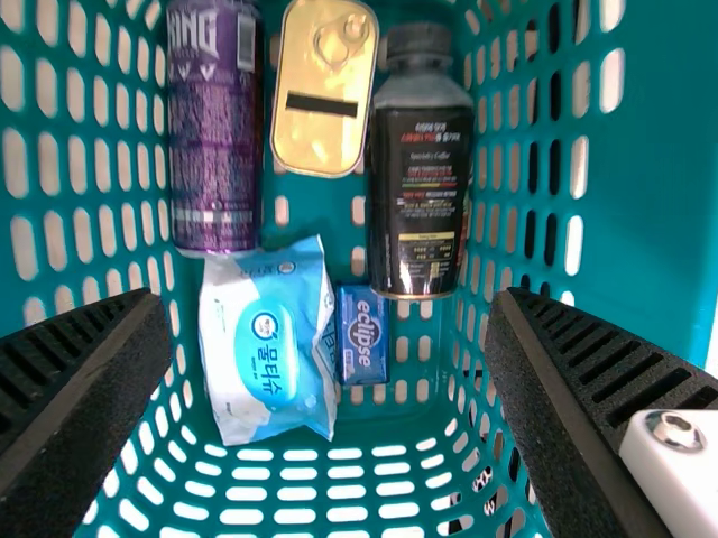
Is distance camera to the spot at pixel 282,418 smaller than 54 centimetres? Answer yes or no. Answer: yes
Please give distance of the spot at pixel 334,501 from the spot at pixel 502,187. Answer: 22.9 centimetres
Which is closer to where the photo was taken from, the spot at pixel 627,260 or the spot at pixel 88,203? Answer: the spot at pixel 627,260
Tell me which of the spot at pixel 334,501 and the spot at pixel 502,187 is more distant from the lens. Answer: the spot at pixel 334,501
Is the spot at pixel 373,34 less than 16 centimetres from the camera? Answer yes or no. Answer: no
